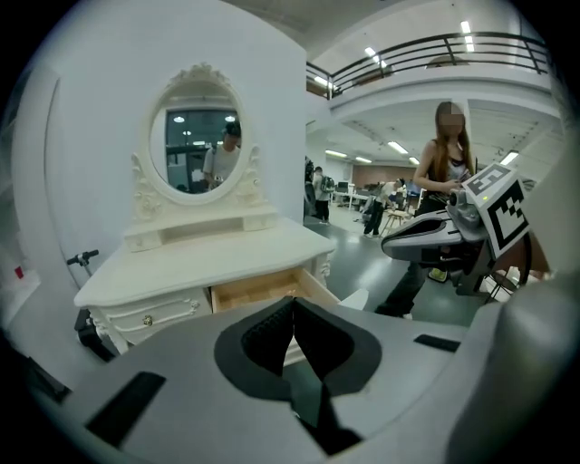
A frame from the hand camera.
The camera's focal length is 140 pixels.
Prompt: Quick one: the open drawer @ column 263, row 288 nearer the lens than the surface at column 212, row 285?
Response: no

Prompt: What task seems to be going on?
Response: Opening or closing a dressing table drawer.

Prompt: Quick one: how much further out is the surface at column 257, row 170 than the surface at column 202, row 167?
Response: approx. 5.6 inches

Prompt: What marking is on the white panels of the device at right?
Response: They have black-and-white square marker patterns.

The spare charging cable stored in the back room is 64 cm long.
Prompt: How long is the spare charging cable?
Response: The spare charging cable is 64 cm long.

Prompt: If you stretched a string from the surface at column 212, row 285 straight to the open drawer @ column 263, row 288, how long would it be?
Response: approx. 7.5 inches

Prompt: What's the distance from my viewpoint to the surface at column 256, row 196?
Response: approx. 27.3 inches

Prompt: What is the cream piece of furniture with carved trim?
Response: It is a dressing table with a mirror.

